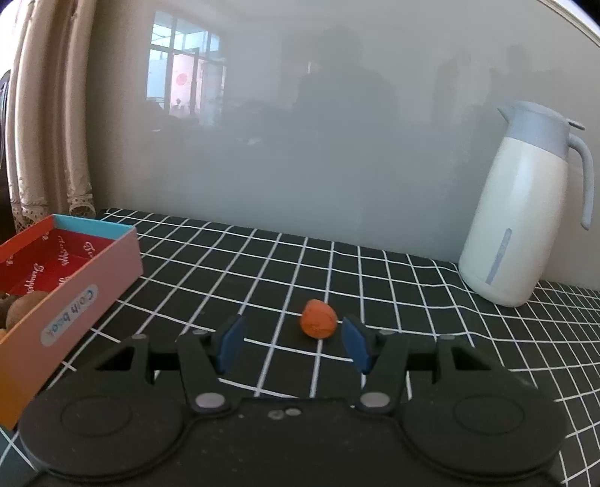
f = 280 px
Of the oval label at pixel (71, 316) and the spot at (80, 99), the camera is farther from the spot at (80, 99).
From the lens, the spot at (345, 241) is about 0.42 m away.
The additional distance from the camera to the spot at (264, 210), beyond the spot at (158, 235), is 0.06 m.
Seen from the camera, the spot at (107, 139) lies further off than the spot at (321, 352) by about 0.20 m.
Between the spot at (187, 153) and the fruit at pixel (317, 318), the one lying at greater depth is the spot at (187, 153).
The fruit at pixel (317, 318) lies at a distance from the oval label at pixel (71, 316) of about 0.21 m.
